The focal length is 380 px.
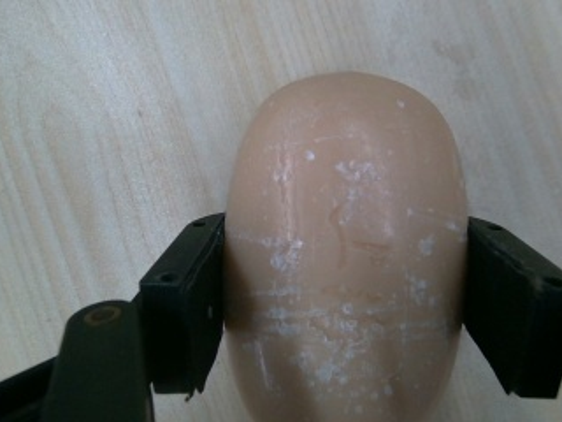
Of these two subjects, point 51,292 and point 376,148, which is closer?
point 376,148

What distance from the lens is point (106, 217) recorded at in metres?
0.116

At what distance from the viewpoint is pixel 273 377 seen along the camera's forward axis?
0.248ft

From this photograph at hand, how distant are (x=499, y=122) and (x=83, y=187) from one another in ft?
0.405

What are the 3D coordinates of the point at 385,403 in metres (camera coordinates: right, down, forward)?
(0.020, 0.037, 0.072)

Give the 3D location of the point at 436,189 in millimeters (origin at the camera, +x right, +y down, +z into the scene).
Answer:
(31, -4, 75)

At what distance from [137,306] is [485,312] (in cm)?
6.8

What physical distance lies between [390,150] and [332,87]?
0.018 meters

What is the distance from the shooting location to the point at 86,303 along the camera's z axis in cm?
11.7

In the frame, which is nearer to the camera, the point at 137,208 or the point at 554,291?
the point at 554,291

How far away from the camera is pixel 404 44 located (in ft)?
0.354

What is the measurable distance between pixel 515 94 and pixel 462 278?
0.205ft

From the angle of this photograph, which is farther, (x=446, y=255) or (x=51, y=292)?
(x=51, y=292)

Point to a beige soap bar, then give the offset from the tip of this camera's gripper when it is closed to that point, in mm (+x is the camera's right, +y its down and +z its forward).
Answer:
(345, 245), offset (-3, 0, -40)

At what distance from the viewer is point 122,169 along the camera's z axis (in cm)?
11.5

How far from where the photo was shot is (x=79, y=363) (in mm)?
57

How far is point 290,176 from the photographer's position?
74 millimetres

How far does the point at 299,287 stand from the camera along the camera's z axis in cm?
7.3
